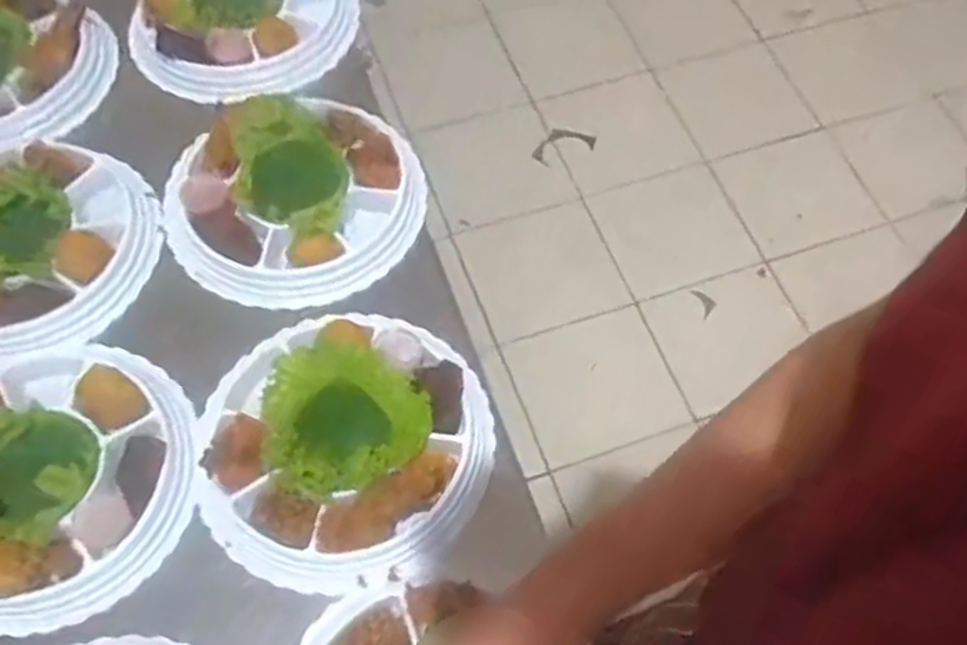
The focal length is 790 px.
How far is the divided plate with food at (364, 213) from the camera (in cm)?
71.1
